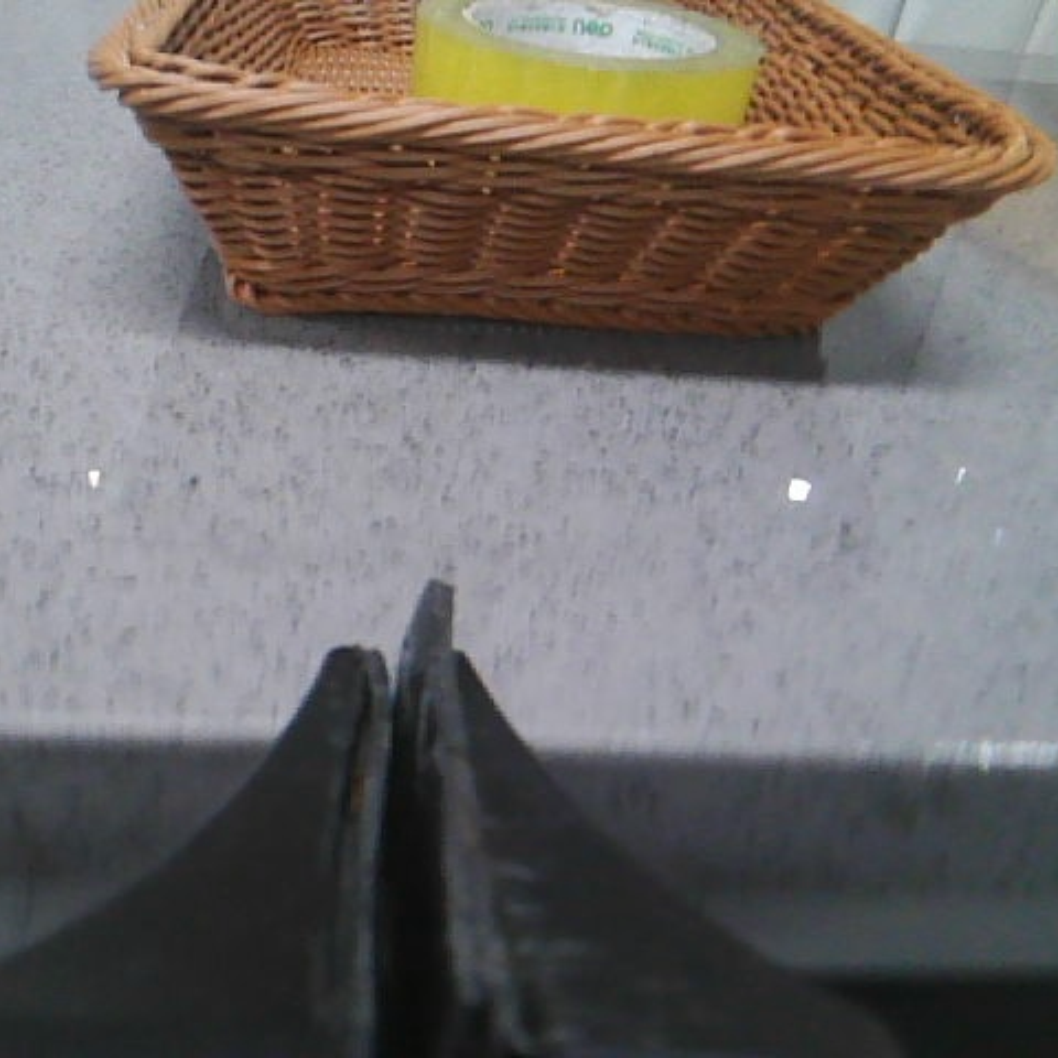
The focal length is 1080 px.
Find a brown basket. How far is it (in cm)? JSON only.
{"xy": [583, 199], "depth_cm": 26.1}
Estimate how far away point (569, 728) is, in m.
0.183
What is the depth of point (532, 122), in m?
0.246
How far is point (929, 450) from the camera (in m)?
0.272
